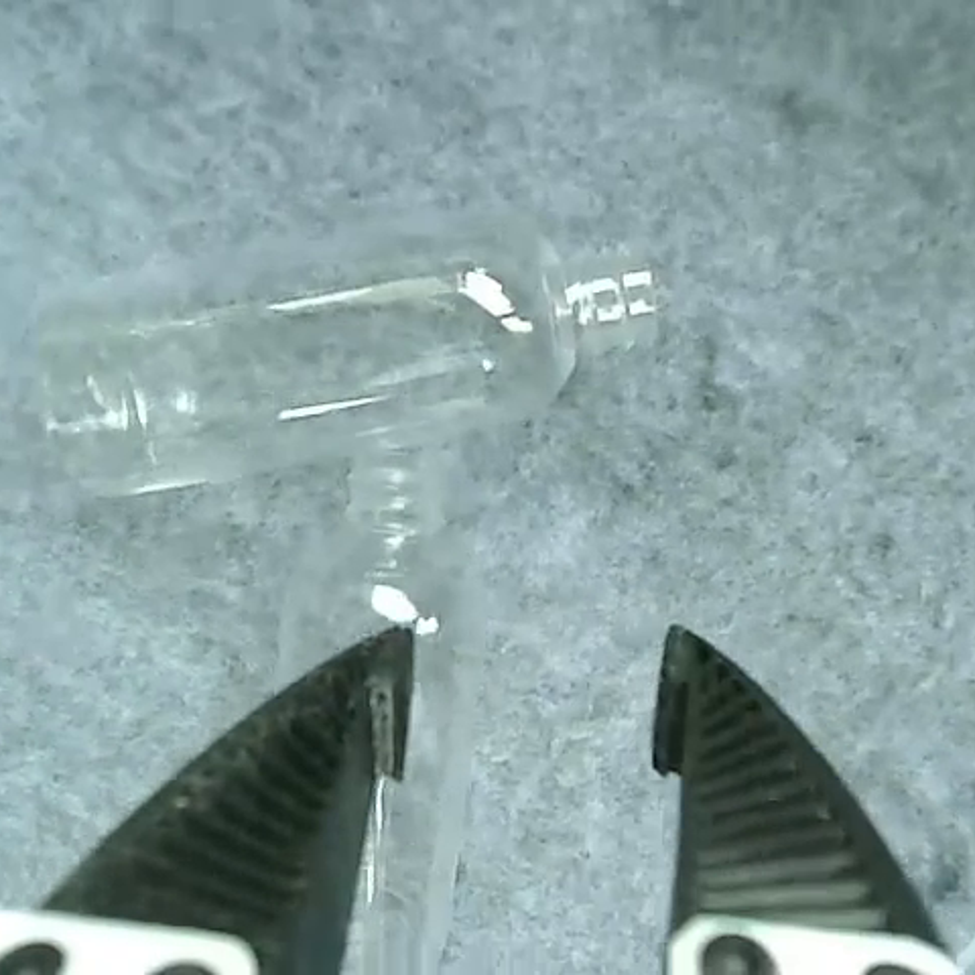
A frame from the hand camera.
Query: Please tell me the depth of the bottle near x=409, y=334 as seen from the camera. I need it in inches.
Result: 8 in
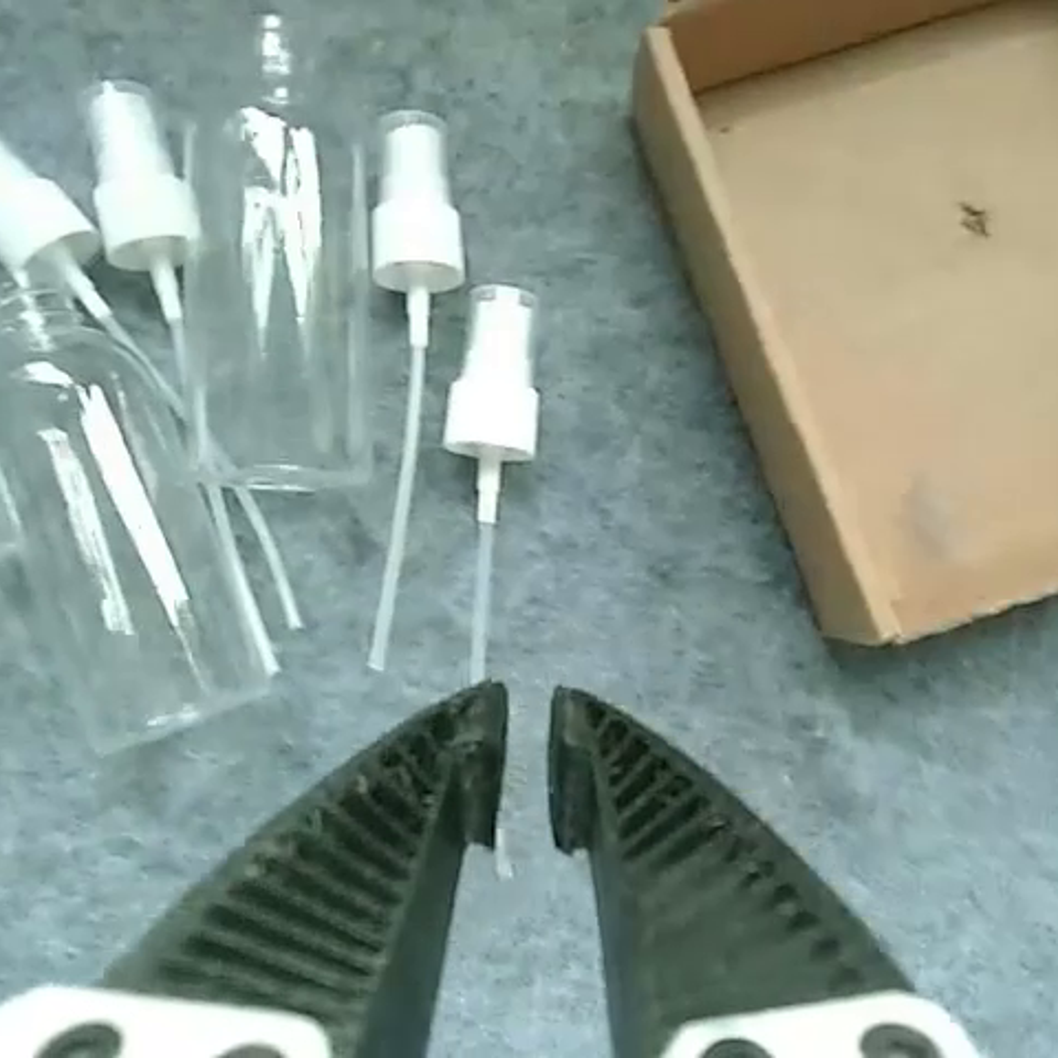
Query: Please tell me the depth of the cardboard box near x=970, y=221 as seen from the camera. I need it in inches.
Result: 11 in
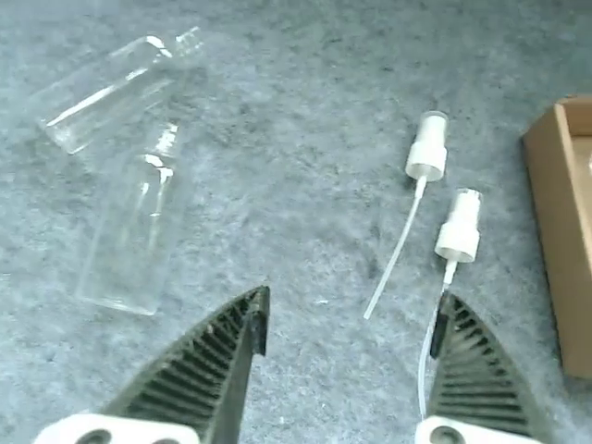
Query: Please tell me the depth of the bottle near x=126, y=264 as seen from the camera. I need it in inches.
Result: 10 in
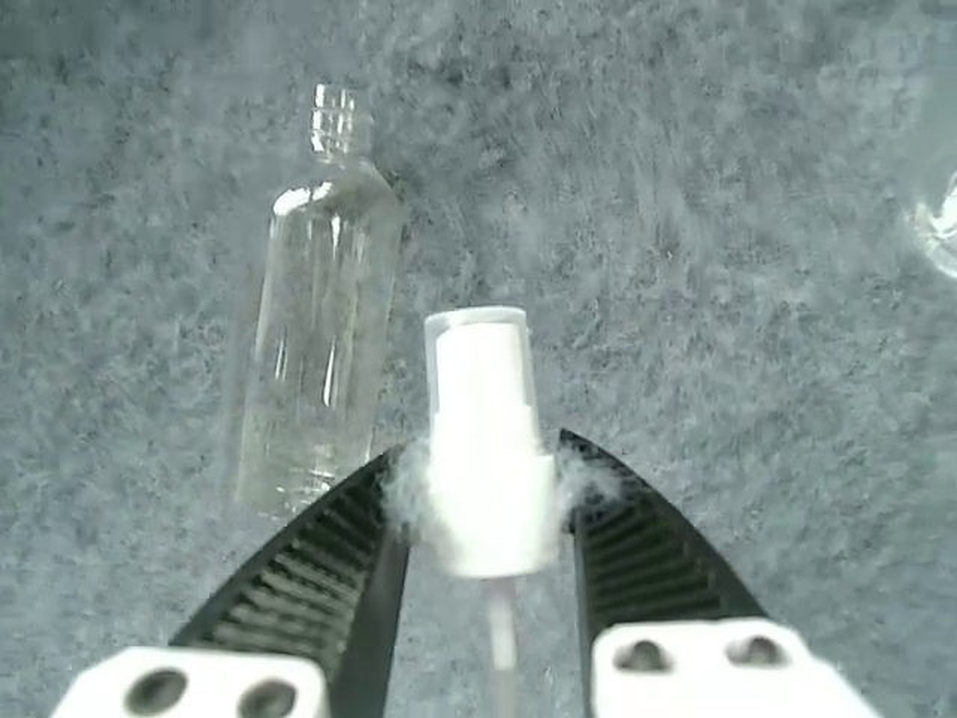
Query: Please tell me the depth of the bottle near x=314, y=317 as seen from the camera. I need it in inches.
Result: 8 in
